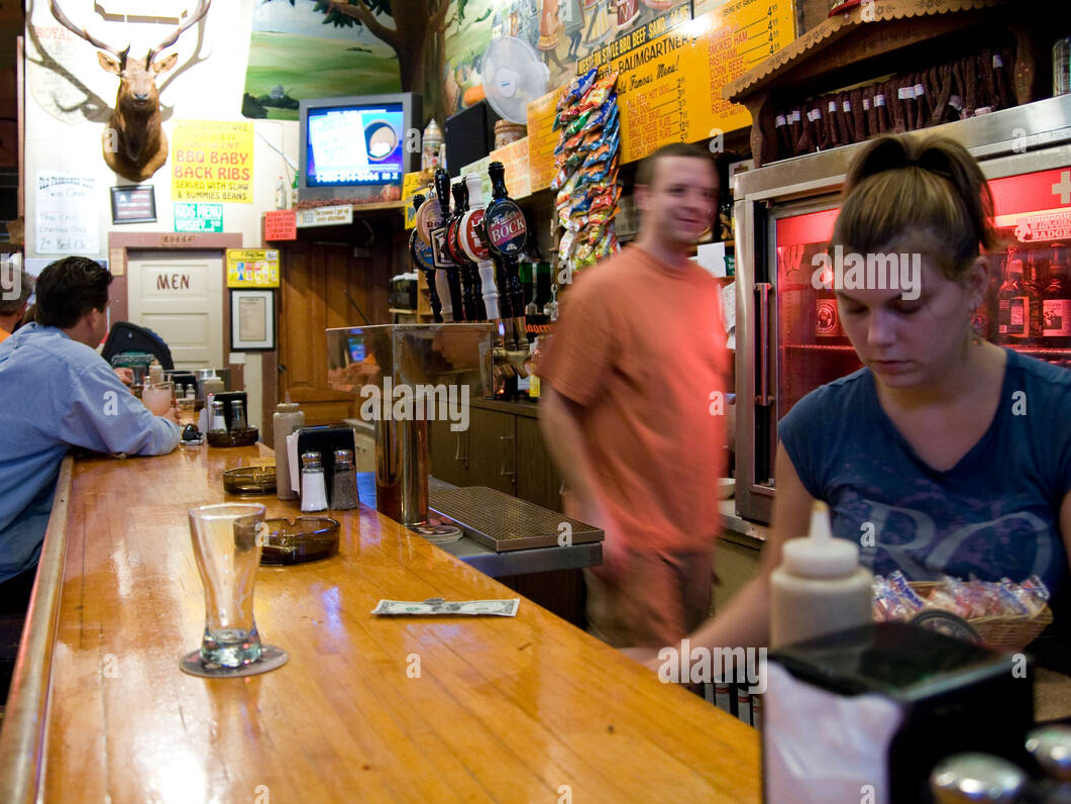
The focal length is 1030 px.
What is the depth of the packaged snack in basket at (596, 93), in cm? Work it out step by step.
Edges: (617, 72), (580, 113)
True span ≈ 24.2 cm
Apparent span = √((617 − 580)² + (113 − 72)²) = 55 px
Distance from the camera = focal length × true span / apparent span = 1030 × 24.2 / 55 = 453.2 cm
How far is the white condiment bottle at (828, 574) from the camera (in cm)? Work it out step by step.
Edges: (817, 501), (817, 637)
True span ≈ 8.7 cm
Apparent span = 637 − 501 = 136 px
Distance from the camera = focal length × true span / apparent span = 1030 × 8.7 / 136 = 65.9 cm
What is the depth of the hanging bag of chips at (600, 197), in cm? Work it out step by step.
Edges: (579, 195), (618, 195)
True span ≈ 17.1 cm
Apparent span = 618 − 579 = 39 px
Distance from the camera = focal length × true span / apparent span = 1030 × 17.1 / 39 = 451.6 cm
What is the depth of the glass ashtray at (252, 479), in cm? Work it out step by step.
Edges: (222, 481), (276, 480)
True span ≈ 14.6 cm
Apparent span = √((276 − 222)² + (481 − 480)²) = 54 px
Distance from the camera = focal length × true span / apparent span = 1030 × 14.6 / 54 = 278.5 cm
